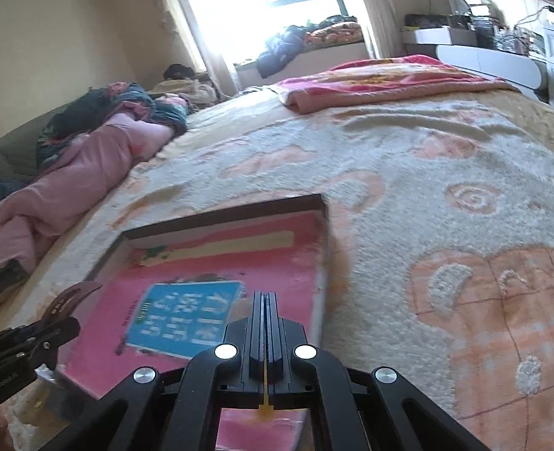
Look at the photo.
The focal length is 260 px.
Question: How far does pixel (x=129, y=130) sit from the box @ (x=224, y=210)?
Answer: 74.3 cm

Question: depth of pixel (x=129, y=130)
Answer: 77.0 cm

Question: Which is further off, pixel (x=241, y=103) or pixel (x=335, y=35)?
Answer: pixel (x=335, y=35)

